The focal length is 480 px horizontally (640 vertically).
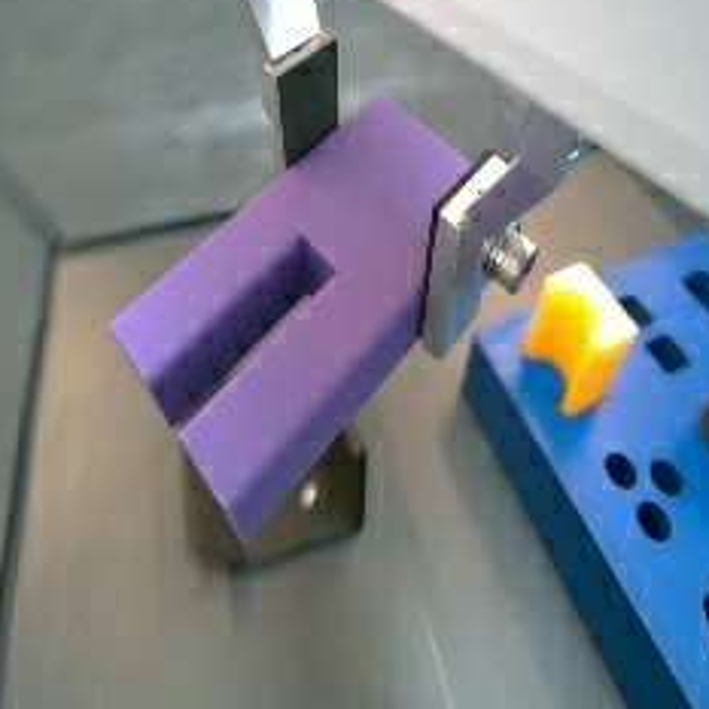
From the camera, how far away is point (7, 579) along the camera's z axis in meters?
0.30

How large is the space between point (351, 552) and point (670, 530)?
0.613 ft

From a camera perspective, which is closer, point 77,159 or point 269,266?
point 269,266

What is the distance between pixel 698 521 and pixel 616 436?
5.3 cm

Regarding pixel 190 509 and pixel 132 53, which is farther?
pixel 132 53

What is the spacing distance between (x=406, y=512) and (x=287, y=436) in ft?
0.75

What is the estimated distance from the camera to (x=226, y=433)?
0.361 ft

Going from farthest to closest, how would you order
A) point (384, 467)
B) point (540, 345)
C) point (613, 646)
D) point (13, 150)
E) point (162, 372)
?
point (13, 150) → point (384, 467) → point (540, 345) → point (613, 646) → point (162, 372)

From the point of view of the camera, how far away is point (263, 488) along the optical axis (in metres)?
0.11

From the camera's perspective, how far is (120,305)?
41.3 centimetres

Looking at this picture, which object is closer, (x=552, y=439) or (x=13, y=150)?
(x=552, y=439)

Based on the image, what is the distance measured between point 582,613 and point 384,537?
0.12 meters

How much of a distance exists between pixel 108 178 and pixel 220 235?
1.252ft

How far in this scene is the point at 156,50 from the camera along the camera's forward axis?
0.45 m

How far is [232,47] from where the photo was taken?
46.1cm

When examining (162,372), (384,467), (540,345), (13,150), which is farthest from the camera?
(13,150)

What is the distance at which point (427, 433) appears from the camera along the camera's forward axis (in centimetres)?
35.5

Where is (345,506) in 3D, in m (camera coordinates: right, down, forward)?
(-0.006, 0.076, 0.318)

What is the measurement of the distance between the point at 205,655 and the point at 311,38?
258 mm

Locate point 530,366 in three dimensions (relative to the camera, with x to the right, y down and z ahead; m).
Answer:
(0.120, 0.006, 0.324)

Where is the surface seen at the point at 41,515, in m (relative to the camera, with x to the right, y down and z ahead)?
(-0.212, 0.082, 0.318)

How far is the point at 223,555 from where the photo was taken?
28.6cm

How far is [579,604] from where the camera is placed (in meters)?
0.29
